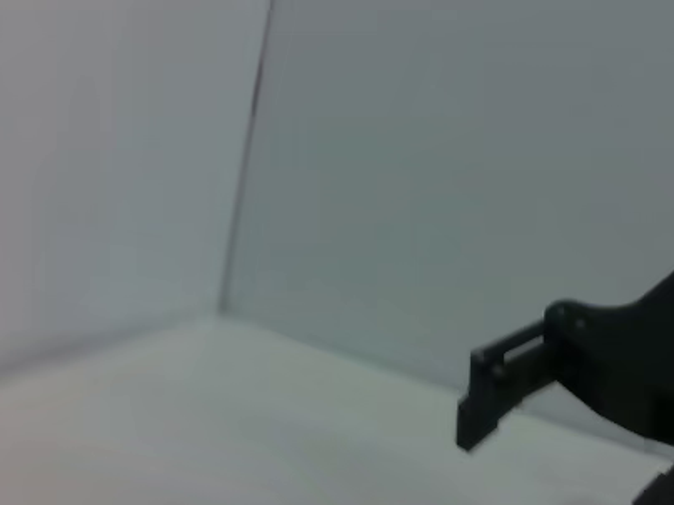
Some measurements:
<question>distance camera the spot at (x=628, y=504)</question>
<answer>706 mm.</answer>
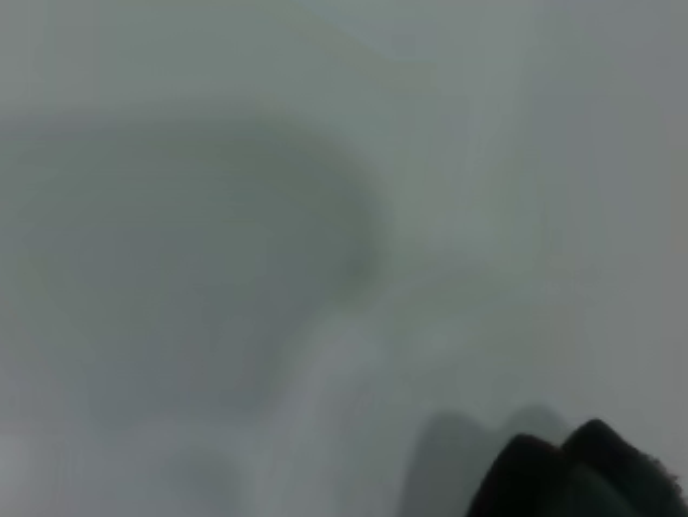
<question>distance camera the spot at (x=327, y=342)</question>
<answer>218 mm.</answer>
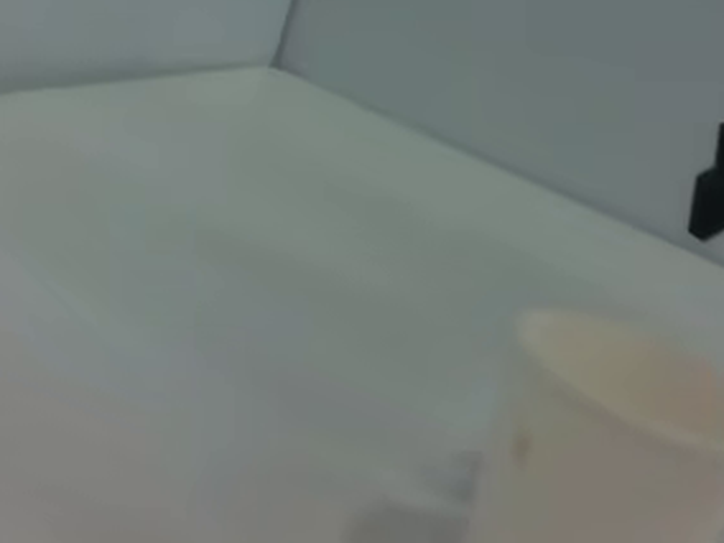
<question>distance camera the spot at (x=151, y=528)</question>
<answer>412 mm.</answer>
